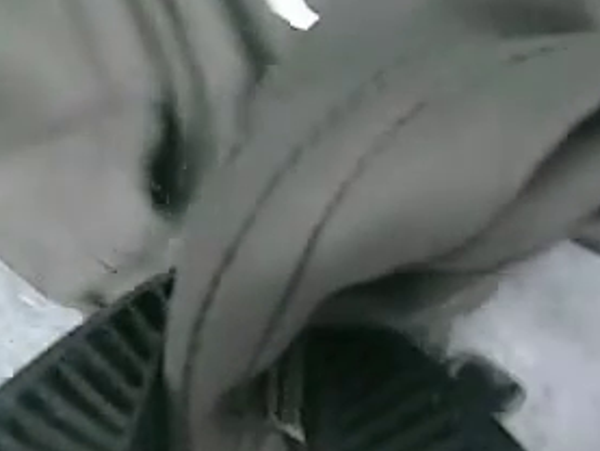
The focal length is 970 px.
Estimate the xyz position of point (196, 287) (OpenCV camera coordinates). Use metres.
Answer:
(-0.013, 0.008, 0.125)

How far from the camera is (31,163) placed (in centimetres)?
18.6

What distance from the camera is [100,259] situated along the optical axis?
19.4 cm

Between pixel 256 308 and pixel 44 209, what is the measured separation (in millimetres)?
80

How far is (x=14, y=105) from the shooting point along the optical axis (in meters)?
0.180

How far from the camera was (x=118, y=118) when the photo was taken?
0.182m

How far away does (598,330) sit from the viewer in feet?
0.713

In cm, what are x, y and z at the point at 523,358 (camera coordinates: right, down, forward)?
(5.0, 3.0, 22.1)

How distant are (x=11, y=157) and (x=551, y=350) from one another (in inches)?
4.82

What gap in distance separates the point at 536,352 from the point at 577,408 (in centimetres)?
1.9

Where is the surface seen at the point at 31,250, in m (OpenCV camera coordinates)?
(-0.053, 0.005, 0.194)

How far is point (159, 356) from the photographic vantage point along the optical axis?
0.117 metres

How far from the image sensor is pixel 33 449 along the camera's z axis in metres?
0.097

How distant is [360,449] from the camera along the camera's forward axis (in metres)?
0.101

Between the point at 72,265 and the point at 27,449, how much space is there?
10.0 centimetres

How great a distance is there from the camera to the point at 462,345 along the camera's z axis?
220 mm
